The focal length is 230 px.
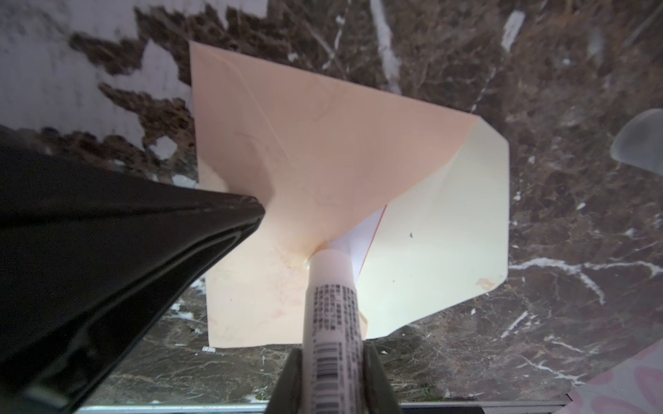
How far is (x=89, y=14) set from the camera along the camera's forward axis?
0.221ft

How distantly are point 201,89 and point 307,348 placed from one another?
9.5 cm

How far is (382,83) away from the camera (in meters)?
0.090

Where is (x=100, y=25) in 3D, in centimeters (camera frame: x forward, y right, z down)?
(6.9, -6.8, -5.1)

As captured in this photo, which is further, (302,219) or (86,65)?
(302,219)

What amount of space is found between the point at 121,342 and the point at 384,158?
0.369ft

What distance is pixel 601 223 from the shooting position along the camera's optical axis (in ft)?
0.512

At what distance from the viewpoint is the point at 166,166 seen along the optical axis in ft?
0.304

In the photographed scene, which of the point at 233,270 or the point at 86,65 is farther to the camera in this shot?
the point at 233,270

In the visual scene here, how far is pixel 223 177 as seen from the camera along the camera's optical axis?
98 millimetres

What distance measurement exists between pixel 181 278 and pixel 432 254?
0.132m

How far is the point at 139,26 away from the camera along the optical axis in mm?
70

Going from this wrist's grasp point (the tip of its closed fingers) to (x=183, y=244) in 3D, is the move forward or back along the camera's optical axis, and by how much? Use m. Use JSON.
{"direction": "back", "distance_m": 0.032}

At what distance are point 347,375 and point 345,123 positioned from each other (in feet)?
0.282

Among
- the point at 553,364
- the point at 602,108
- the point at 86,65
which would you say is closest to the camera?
the point at 86,65

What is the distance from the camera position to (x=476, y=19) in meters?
0.084

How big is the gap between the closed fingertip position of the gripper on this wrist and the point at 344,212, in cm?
5.4

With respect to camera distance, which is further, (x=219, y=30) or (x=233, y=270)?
(x=233, y=270)

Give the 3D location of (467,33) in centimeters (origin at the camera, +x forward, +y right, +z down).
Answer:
(8.5, 5.0, -6.0)

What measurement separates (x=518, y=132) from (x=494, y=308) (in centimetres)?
14.7

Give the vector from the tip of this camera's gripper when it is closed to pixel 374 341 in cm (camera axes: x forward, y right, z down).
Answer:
(9.5, 3.8, 5.1)

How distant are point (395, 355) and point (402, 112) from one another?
0.647 ft

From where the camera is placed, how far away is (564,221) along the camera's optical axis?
0.149 m

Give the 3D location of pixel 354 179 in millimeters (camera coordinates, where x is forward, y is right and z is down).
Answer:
(108, 11, -12)

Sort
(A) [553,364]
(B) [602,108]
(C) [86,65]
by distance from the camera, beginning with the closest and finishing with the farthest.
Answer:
(C) [86,65] < (B) [602,108] < (A) [553,364]

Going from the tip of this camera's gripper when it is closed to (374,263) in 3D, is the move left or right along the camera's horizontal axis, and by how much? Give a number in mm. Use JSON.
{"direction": "right", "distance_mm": 28}

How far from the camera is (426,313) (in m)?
0.179
